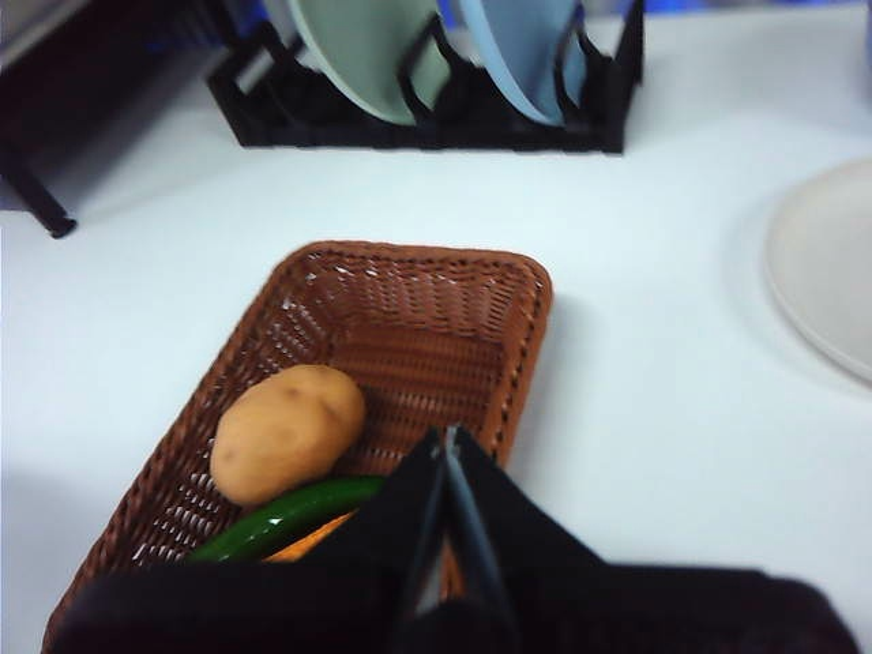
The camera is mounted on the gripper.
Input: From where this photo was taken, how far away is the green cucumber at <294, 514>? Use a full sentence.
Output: From where the picture was taken, the green cucumber at <294, 514> is about 334 millimetres away.
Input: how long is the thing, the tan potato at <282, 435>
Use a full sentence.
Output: At full length, the tan potato at <282, 435> measures close to 92 millimetres.
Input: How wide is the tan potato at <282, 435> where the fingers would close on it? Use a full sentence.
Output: In reality, the tan potato at <282, 435> is 63 millimetres wide.
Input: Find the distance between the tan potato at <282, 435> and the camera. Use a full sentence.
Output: From the viewpoint of this photo, the tan potato at <282, 435> is 336 millimetres away.
